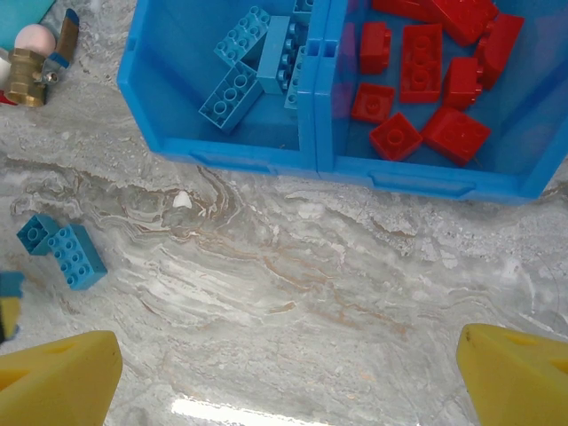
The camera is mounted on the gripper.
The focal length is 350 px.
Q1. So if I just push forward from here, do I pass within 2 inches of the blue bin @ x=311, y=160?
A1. yes

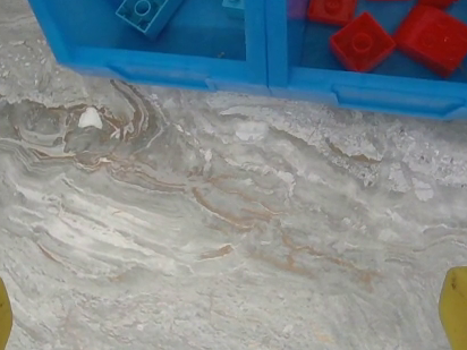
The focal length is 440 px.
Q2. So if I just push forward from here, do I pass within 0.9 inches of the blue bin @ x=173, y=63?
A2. no

